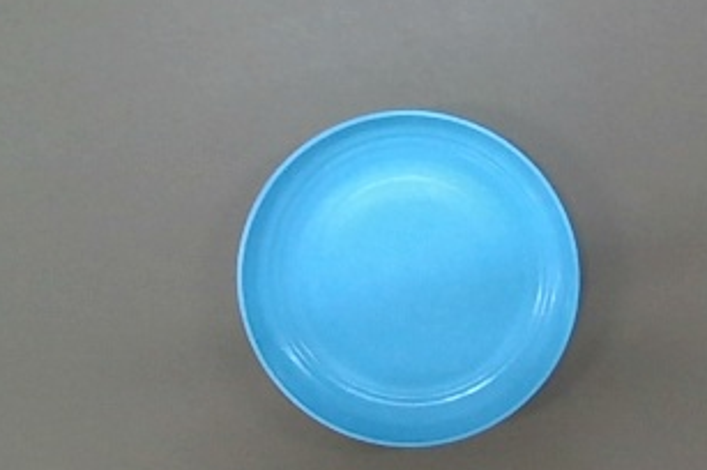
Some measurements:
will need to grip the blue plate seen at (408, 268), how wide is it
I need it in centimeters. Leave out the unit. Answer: 19.8
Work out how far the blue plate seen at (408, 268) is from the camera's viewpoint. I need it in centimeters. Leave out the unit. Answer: 53.1
